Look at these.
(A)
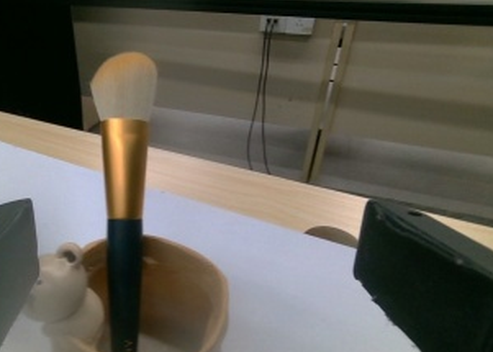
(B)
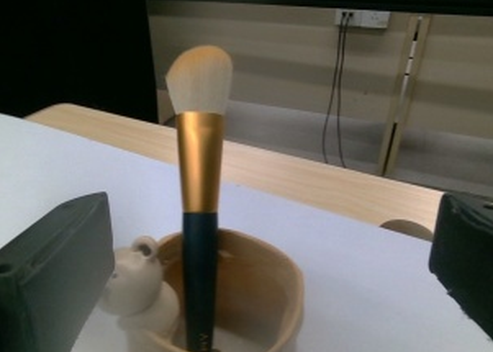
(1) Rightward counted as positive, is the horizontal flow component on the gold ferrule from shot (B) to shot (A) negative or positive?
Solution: Negative
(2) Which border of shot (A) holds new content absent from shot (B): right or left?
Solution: Right
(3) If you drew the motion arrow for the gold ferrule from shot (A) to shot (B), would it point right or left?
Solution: Right
